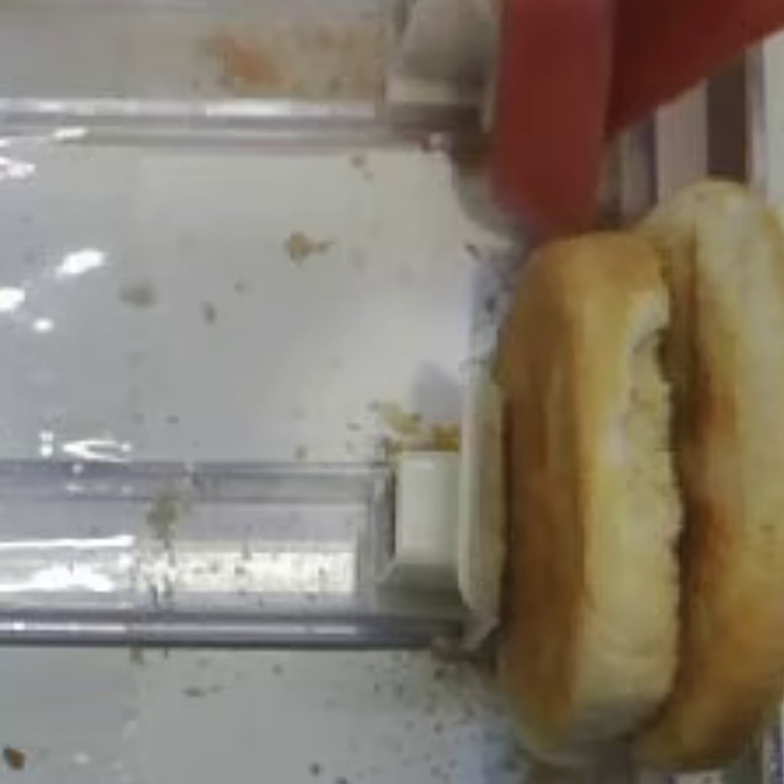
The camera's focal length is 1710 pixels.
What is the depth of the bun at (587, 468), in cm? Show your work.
Actual size ≈ 8.0 cm
Edges: (585, 239), (591, 757)
Size in the image = √((591 - 585)² + (757 - 239)²) = 518 px
Distance = focal length × actual size / size in the image = 1710 × 8.0 / 518 = 26.4 cm
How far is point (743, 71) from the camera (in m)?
0.33
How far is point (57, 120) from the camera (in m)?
0.34
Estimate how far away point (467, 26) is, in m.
0.31
